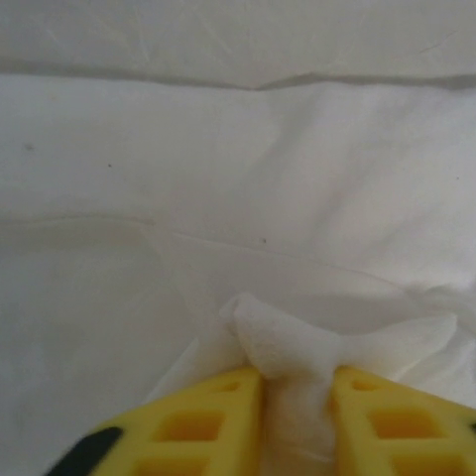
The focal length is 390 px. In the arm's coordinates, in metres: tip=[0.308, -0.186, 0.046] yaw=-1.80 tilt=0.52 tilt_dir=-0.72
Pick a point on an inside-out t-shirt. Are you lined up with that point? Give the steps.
Inside-out t-shirt: at (377, 198)
Spot straight below the gripper: (295, 386)
Gap right in the image ≈ 0.033 m
Gap up in the image ≈ 0.048 m
Image right, in the arm's axes = (cos(yaw), sin(yaw)) = (cos(-1.80), sin(-1.80)) = (-0.227, -0.974)
Image up, in the arm's axes = (-sin(yaw), cos(yaw)) = (0.974, -0.227)
Move = gap right × image right + gap up × image up = 0.033 × (-0.227, -0.974) + 0.048 × (0.974, -0.227) = (0.039, -0.043) m
Goal = tip + move = (0.308, -0.186) + (0.039, -0.043) = (0.347, -0.229) m
Length of the move = √(0.039² + (-0.043)²) = 0.058 m
Lined up (within 0.02 m)? 0.058 ≥ 0.02, so no
